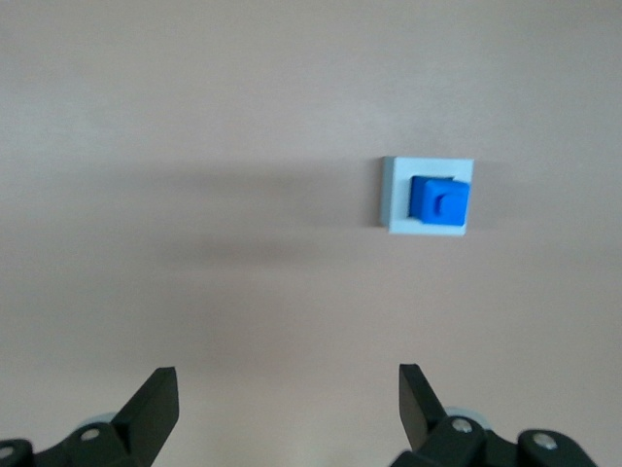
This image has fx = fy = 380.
The gripper's vertical error to the block near 437,182, expressed in its own frame, is 7.6 centimetres up.
The fingertips would come level with the block near 437,182 after a forward move of 25.0 centimetres.
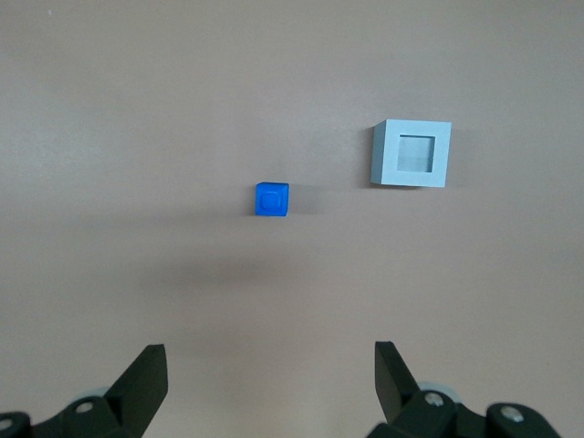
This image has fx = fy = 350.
The gripper's vertical error to the block near 411,148, expressed in its own frame, is 10.9 centimetres up.
The fingertips would come level with the block near 411,148 after a forward move of 35.6 centimetres.
